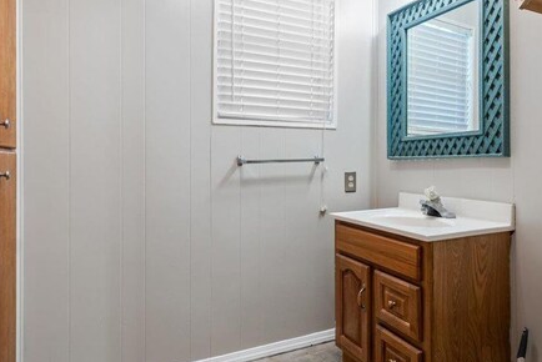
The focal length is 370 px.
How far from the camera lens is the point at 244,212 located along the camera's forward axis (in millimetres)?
2011

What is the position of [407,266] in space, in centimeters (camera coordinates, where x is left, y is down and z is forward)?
(-52, 32, 142)

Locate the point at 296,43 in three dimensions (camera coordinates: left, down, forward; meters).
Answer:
(-0.15, -0.78, 2.08)

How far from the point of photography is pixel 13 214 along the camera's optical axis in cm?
141

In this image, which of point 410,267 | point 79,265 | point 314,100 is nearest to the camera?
point 410,267

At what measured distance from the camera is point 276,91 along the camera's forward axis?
6.71ft

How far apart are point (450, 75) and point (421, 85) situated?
188 mm

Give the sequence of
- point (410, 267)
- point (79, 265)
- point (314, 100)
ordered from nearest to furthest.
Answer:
1. point (410, 267)
2. point (79, 265)
3. point (314, 100)

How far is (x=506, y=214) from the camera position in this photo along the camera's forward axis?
1.53 metres

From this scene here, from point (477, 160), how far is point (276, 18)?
1266 millimetres

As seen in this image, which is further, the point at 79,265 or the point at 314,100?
the point at 314,100

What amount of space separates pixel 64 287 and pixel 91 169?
0.53m

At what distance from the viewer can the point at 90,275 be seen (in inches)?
68.2

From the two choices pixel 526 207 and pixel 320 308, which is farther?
pixel 320 308

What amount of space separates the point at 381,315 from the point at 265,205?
81 centimetres

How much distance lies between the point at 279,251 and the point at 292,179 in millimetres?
412

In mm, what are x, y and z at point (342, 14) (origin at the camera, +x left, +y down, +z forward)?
(-433, -1001, 2180)

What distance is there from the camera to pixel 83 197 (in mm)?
1701

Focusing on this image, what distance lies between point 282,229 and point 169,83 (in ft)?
3.21

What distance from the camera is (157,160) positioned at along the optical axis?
5.95ft

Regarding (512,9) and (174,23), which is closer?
(512,9)

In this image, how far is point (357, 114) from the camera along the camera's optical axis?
227cm

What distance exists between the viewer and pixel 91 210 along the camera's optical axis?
5.63 ft
